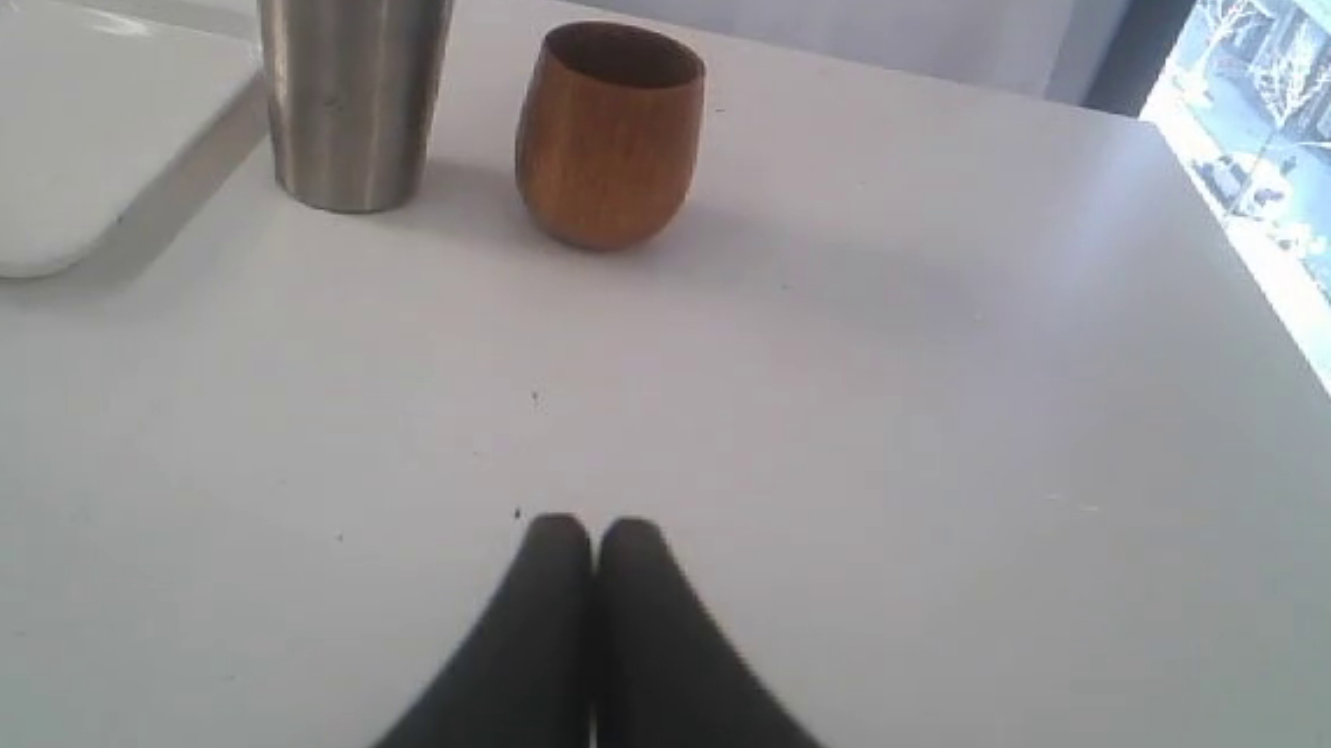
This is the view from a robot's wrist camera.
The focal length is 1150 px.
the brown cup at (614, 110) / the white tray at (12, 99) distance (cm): 27.9
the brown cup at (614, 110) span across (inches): 2.9
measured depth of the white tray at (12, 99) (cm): 52.0
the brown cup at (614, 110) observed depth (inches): 17.5
